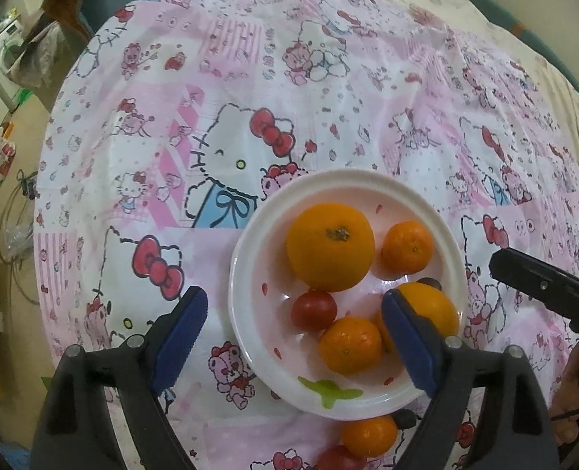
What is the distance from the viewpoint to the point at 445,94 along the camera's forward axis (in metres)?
0.28

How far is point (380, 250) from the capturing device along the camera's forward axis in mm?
201

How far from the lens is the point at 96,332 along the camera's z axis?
0.13m

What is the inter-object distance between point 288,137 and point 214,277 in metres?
0.14

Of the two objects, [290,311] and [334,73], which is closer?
[290,311]

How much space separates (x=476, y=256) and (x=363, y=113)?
0.19 meters

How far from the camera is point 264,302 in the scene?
0.17m

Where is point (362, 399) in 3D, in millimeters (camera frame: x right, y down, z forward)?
(52, 121, 145)

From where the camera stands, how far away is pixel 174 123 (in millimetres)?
203

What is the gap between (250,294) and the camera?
0.542 ft

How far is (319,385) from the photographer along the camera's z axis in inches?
6.01

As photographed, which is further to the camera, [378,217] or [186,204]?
[378,217]

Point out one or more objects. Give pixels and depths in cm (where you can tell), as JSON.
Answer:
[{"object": "red tomato", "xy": [314, 309], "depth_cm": 15.9}, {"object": "Hello Kitty tablecloth", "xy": [332, 87], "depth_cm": 23.4}, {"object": "white plate", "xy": [248, 300], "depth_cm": 16.2}, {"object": "small mandarin", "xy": [368, 436]}]

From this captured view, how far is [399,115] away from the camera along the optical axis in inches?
9.48

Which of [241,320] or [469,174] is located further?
[469,174]

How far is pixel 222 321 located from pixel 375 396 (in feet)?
0.41

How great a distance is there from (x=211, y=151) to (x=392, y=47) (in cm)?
34.2

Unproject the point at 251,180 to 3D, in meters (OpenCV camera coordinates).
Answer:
(-0.032, -0.045, 0.200)
